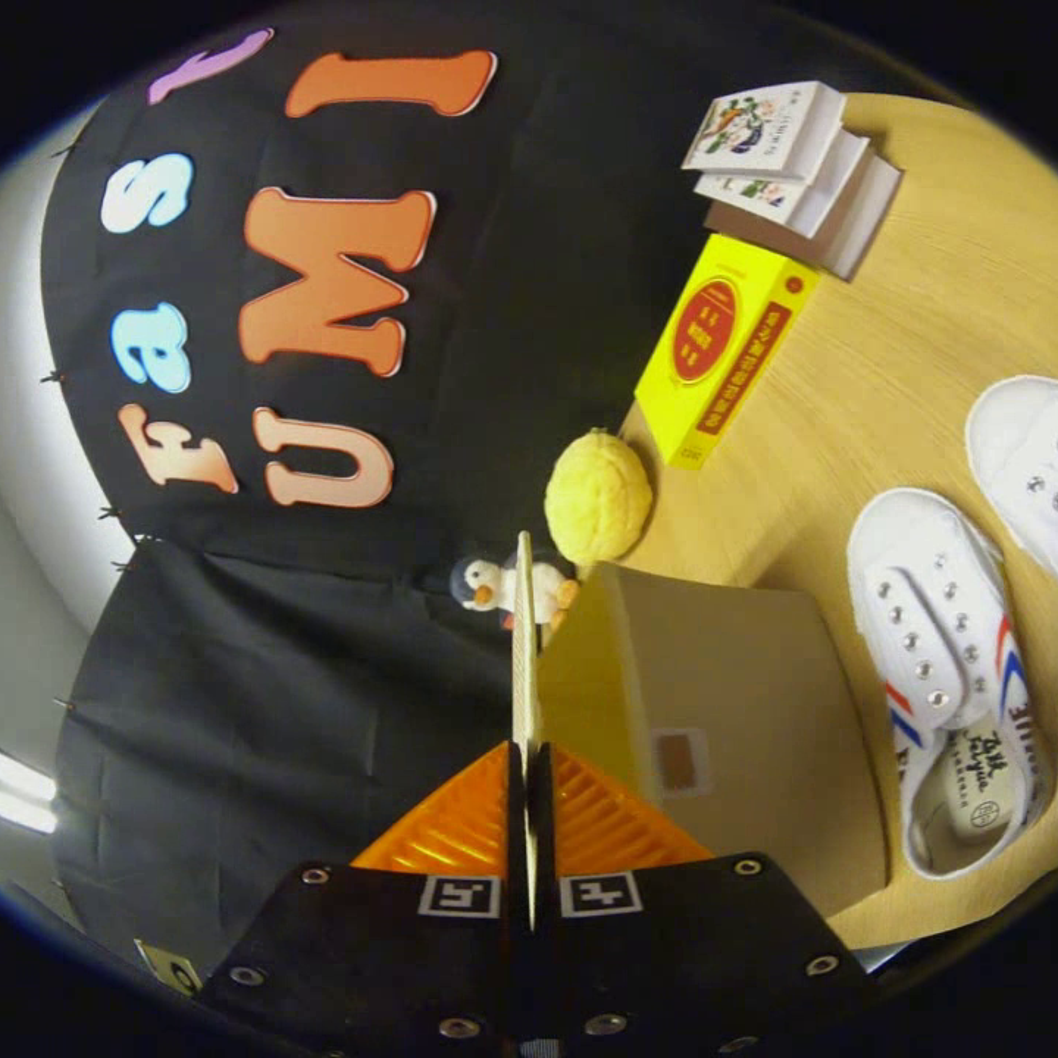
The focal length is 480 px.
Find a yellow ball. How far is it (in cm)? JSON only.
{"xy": [598, 497], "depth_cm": 57.2}
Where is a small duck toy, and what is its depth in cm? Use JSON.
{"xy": [495, 585], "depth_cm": 81.1}
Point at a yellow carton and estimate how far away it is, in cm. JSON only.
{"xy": [723, 346], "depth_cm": 40.9}
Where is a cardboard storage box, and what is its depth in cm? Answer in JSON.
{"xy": [731, 706], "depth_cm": 20.9}
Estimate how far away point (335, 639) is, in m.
1.206
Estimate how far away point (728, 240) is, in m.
0.398
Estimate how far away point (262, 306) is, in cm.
64.7
